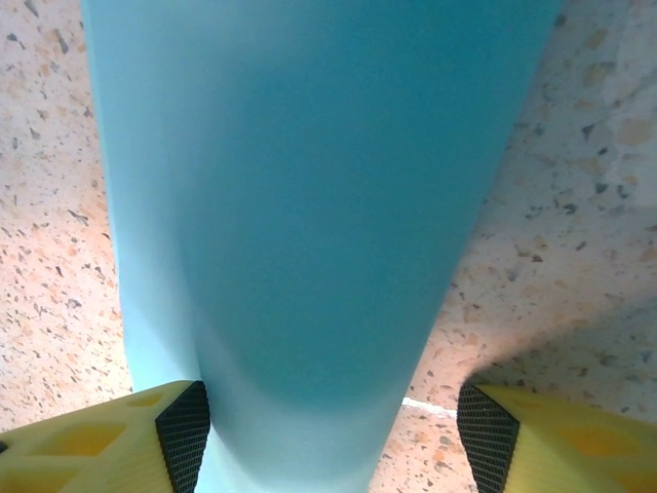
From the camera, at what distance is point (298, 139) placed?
72 mm

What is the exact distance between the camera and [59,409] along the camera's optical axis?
0.550 ft

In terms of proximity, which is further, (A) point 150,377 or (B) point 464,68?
(A) point 150,377

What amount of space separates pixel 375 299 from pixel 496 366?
30 millimetres

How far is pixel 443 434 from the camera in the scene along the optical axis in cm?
9.9

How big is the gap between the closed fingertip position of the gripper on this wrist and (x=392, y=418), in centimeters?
1.9

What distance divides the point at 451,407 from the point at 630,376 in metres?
0.036

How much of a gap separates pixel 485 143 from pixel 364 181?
0.81 inches

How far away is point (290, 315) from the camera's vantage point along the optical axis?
0.298 ft

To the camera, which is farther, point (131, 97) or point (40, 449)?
point (131, 97)

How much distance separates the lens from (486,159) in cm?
6.6

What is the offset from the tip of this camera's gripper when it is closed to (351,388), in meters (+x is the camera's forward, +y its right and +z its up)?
(0.003, 0.004, 0.002)

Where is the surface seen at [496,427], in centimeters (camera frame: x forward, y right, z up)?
(7.6, 3.2, -3.4)

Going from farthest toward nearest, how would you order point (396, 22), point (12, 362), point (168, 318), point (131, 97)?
point (12, 362)
point (168, 318)
point (131, 97)
point (396, 22)

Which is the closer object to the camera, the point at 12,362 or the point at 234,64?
the point at 234,64

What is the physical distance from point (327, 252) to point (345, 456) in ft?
0.212

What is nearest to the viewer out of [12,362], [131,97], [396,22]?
[396,22]

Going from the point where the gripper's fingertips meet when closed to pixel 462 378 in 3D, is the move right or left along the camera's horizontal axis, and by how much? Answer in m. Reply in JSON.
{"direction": "right", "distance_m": 0.028}

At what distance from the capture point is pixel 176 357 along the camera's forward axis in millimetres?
113

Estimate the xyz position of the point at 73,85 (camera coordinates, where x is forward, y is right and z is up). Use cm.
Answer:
(8.9, -5.8, 3.7)

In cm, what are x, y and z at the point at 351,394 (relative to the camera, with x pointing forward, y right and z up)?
(9.7, 0.5, -3.5)

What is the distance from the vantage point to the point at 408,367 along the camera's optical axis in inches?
3.62

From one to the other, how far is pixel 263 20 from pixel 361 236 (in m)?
0.041

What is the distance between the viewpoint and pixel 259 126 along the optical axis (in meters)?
0.074

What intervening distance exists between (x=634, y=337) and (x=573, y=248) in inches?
0.83

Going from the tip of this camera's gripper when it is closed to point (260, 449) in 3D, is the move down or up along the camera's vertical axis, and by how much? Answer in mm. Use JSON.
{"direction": "down", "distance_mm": 23}

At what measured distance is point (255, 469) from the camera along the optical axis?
122 mm
